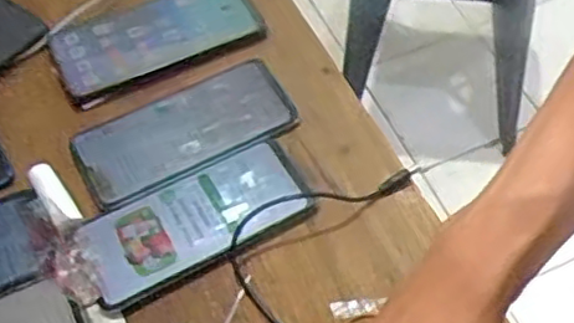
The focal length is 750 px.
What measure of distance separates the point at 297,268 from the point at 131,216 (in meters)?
0.126

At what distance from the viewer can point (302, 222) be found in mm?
543

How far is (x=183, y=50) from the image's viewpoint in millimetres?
635

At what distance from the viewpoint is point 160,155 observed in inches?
22.63

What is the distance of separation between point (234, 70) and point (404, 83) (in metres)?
0.993

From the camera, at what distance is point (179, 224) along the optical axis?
1.775ft

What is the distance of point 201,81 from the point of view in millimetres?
619

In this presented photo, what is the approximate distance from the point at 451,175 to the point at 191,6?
90.5 centimetres

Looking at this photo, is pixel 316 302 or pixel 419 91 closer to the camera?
pixel 316 302

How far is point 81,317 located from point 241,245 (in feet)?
0.378

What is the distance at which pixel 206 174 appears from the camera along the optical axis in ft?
1.848

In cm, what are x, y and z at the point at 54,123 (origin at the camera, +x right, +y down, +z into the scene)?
(-17.8, -2.9, 59.3)

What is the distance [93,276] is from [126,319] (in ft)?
0.119

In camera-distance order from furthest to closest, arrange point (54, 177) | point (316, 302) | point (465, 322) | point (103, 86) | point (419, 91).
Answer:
point (419, 91) > point (103, 86) > point (54, 177) > point (316, 302) > point (465, 322)

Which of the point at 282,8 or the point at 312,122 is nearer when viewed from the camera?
the point at 312,122

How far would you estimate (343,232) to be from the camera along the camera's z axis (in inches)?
21.22

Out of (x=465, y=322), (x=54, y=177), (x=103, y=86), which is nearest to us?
(x=465, y=322)

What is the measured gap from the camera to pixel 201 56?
2.061ft

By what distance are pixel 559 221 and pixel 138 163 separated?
335mm

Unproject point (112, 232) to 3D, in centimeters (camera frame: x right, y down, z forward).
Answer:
(-12.3, 5.1, 53.8)

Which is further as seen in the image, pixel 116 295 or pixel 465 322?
pixel 116 295

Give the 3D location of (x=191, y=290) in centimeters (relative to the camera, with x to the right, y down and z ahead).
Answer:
(-6.5, 8.9, 52.1)

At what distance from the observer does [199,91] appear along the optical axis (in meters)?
0.612
